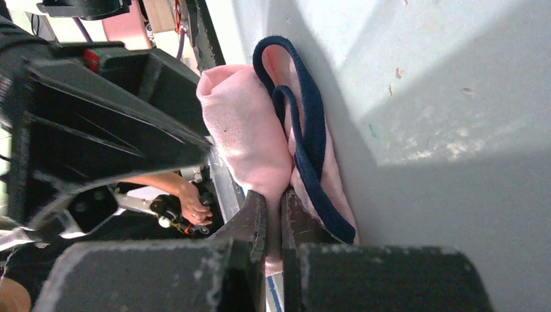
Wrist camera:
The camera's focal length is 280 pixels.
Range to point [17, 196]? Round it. I'd estimate 0.14 m.
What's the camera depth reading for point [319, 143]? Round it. Looks like 0.10 m.
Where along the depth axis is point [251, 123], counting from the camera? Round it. Depth: 0.12 m.
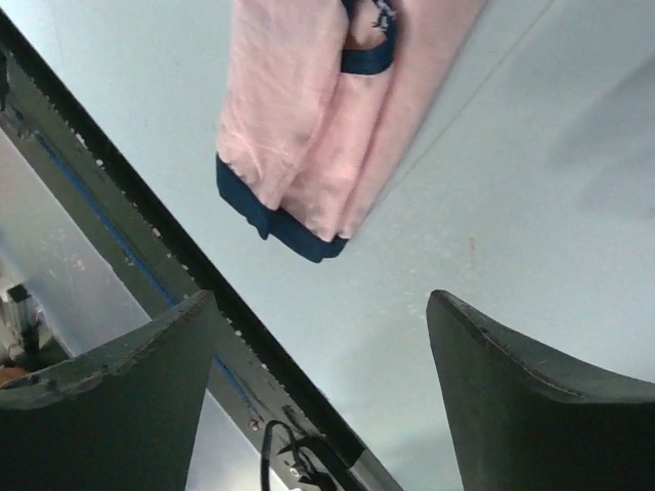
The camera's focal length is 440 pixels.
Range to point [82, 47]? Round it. I'd estimate 0.30 m.
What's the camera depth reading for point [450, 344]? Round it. Looks like 0.12 m.
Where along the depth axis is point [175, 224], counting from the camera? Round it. Depth: 0.34 m.
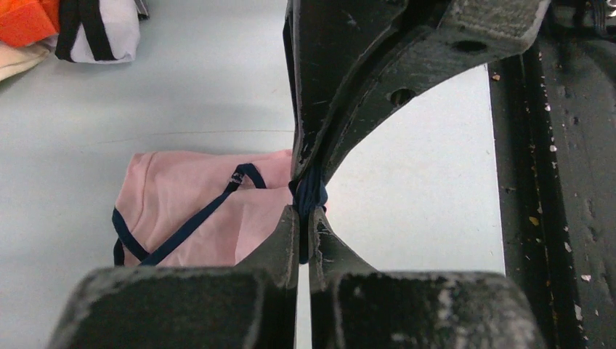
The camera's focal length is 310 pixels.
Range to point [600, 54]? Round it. I'd estimate 0.23 m.
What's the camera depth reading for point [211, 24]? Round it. Looks like 0.33 m.
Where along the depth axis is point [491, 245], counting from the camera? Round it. Depth: 0.20 m.
